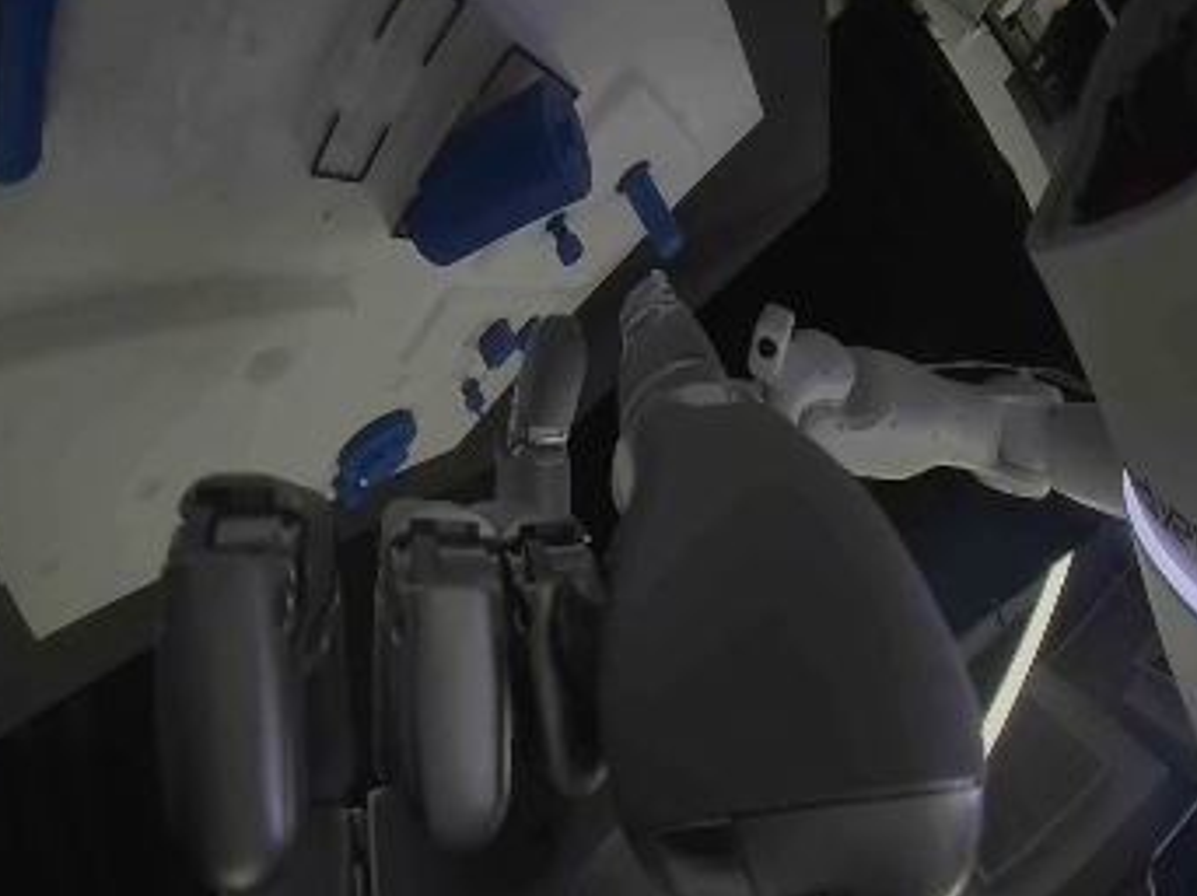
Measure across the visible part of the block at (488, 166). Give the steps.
Real span ≈ 3.2 cm
Edge pixels: (466, 126), (523, 226)
Span in pixels = √((523 - 466)² + (226 - 126)²) = 115 px
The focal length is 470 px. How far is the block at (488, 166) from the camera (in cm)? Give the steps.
Distance = focal length × real span / span in pixels = 470 × 3.2 / 115 = 13.1 cm
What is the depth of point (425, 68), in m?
0.107
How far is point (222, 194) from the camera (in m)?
0.099
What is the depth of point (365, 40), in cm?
9.6
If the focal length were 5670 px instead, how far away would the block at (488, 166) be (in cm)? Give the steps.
Distance = focal length × real span / span in pixels = 5670 × 3.2 / 115 = 157.8 cm
